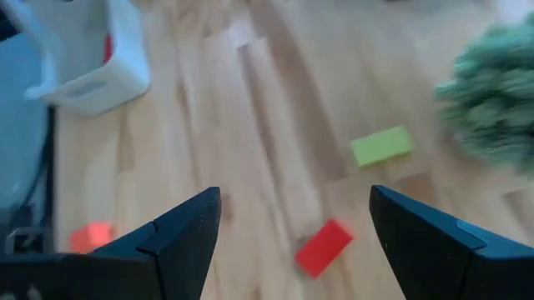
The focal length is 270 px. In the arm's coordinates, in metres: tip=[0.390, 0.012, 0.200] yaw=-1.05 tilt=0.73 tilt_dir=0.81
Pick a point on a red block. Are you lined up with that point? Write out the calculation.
Red block: at (323, 247)
Spot straight below the gripper: (328, 226)
Error right in the image ~ -0.006 m
Error up in the image ~ -0.021 m
Image right, in the arm's axes = (cos(yaw), sin(yaw)) = (cos(-1.05), sin(-1.05)) = (0.498, -0.867)
Image up, in the arm's axes = (-sin(yaw), cos(yaw)) = (0.867, 0.498)
Move = error right * image right + error up * image up = -0.006 * (0.498, -0.867) + (-0.021) * (0.867, 0.498) = (-0.021, -0.005) m
New position = tip + move = (0.390, 0.012) + (-0.021, -0.005) = (0.369, 0.007) m
Length of the move = sqrt((-0.021)**2 + (-0.005)**2) = 0.022 m
Lined up (within 0.02 m)? 0.022 >= 0.02, so no
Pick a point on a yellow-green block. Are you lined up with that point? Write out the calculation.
Yellow-green block: at (388, 144)
Spot straight below the gripper: (328, 226)
Error right in the image ~ 0.071 m
Error up in the image ~ 0.086 m
Image right, in the arm's axes = (cos(yaw), sin(yaw)) = (cos(-1.05), sin(-1.05)) = (0.498, -0.867)
Image up, in the arm's axes = (-sin(yaw), cos(yaw)) = (0.867, 0.498)
Move = error right * image right + error up * image up = 0.071 * (0.498, -0.867) + 0.086 * (0.867, 0.498) = (0.110, -0.019) m
New position = tip + move = (0.390, 0.012) + (0.110, -0.019) = (0.500, -0.007) m
Length of the move = sqrt(0.110**2 + (-0.019)**2) = 0.112 m
Lined up (within 0.02 m)? 0.112 >= 0.02, so no
